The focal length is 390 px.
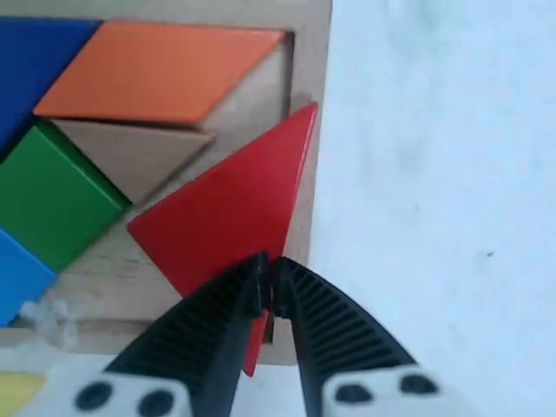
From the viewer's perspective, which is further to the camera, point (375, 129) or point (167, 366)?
point (375, 129)

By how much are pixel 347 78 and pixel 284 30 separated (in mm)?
23

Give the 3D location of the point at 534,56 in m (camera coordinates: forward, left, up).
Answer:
(0.116, -0.073, 0.045)

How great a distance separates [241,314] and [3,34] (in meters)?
0.103

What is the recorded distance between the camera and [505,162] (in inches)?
5.07

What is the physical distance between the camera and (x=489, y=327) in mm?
155

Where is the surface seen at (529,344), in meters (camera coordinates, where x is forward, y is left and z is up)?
(0.158, -0.098, -0.055)

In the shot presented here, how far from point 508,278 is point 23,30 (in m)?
0.177

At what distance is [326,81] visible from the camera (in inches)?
4.68

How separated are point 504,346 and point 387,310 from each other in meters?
0.052

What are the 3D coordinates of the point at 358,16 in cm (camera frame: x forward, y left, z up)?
(11.2, -2.0, 5.5)

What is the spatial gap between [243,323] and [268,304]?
19 millimetres

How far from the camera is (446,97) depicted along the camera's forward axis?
0.121m

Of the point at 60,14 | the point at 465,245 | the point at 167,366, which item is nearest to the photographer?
the point at 167,366

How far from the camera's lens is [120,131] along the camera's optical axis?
4.68 inches

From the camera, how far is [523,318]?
153mm

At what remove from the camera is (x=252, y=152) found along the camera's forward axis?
0.382ft

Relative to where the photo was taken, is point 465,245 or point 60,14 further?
point 465,245

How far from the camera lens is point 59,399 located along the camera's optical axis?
0.237ft

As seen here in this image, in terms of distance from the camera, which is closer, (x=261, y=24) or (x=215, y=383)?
(x=215, y=383)

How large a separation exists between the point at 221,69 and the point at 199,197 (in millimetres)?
38

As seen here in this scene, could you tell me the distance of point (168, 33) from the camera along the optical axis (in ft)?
0.359

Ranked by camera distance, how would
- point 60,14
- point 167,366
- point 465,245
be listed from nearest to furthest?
point 167,366 → point 60,14 → point 465,245
